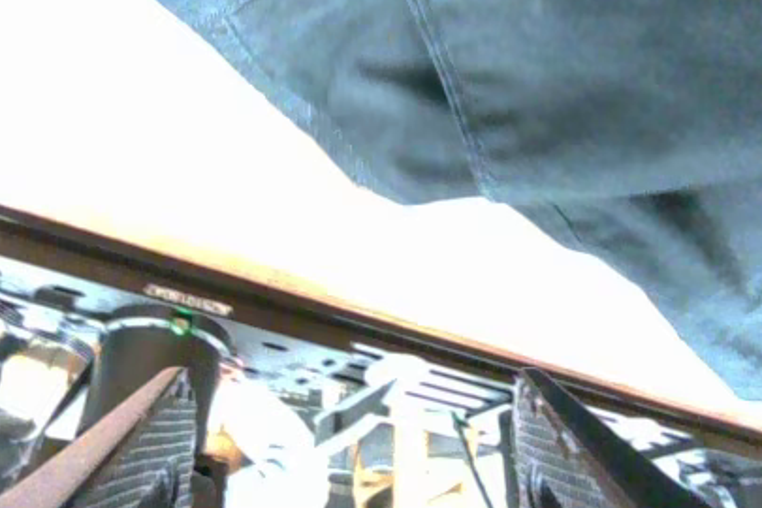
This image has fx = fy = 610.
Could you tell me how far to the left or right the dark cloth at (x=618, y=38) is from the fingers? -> right 0.085 meters
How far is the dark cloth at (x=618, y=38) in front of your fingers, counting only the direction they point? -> roughly 0.128 meters
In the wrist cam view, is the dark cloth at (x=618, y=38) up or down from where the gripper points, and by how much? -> up 0.028 meters
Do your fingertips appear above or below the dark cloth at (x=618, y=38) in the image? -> below
